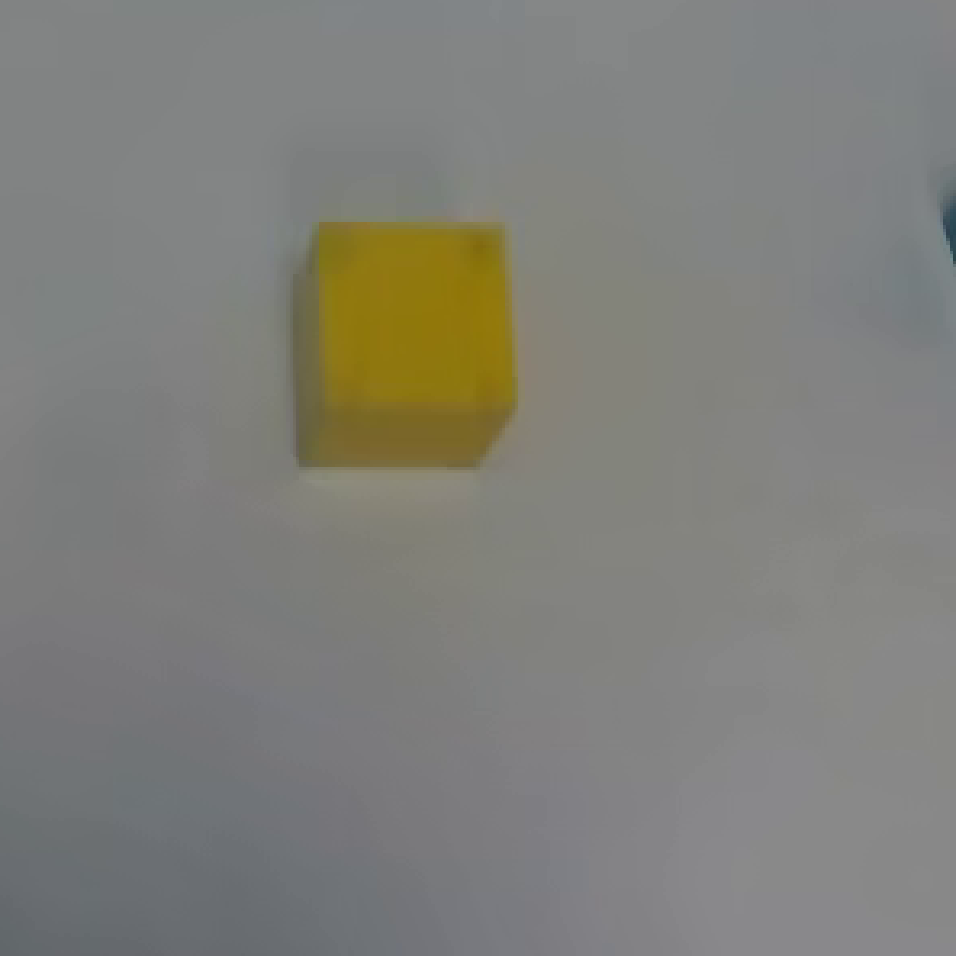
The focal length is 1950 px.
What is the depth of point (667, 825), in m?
0.398
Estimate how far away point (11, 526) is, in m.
0.408
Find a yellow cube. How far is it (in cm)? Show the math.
Position in the image: (407, 381)
Endpoints: (405, 226), (405, 465)
Apparent size = 465 - 226 = 239 px
Real size ≈ 5.1 cm
Depth = focal length · real size / apparent size = 1950 · 5.1 / 239 = 41.6 cm
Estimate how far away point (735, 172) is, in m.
0.468
